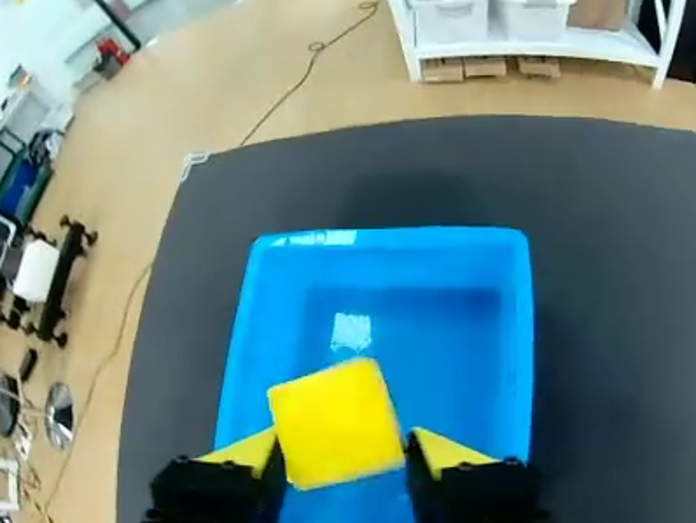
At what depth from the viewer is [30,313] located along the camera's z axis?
5.294ft

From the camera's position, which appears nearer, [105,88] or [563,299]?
[563,299]

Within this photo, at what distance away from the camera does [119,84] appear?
2.462m

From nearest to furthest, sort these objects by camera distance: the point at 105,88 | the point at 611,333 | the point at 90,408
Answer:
the point at 611,333
the point at 90,408
the point at 105,88

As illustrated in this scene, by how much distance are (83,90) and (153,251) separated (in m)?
3.081

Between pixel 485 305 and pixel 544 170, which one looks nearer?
pixel 485 305

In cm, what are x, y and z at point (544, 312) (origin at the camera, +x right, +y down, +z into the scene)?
(13.6, 3.3, 22.7)

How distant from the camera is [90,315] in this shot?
1424 millimetres

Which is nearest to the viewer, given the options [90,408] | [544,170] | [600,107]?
[544,170]

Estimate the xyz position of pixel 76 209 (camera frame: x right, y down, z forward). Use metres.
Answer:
(-1.716, -0.374, 1.858)

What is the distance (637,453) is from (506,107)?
1314 millimetres

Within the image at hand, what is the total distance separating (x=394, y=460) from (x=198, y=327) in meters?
0.261

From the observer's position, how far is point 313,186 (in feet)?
1.082

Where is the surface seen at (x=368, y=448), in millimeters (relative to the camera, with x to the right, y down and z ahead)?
(6, 52, 92)

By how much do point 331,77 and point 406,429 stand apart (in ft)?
5.313

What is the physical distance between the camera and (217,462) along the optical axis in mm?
81

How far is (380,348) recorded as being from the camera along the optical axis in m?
0.252

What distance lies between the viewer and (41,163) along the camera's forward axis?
88.72 inches

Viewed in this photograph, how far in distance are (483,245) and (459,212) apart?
0.091 meters

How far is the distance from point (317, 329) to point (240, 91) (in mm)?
1796

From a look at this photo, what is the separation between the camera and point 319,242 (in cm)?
22.3

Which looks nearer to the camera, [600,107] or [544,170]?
[544,170]

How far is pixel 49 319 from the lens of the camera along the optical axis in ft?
4.602
